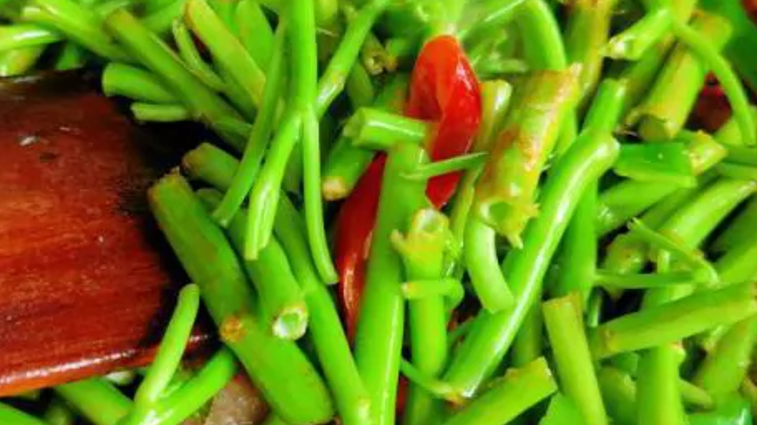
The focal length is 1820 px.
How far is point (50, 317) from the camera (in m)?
0.307
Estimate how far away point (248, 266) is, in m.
0.304
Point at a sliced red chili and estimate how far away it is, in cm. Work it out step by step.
Pixel: (447, 140)
Opposite edges: (347, 329), (467, 57)
Size in pixels = √((467 − 347)² + (329 − 57)²) = 297 px
Physical size ≈ 5.0 cm
Distance from the camera = focal length × physical size ÷ size in pixels = 1820 × 5.0 ÷ 297 = 30.6 cm
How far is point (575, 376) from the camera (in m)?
0.298
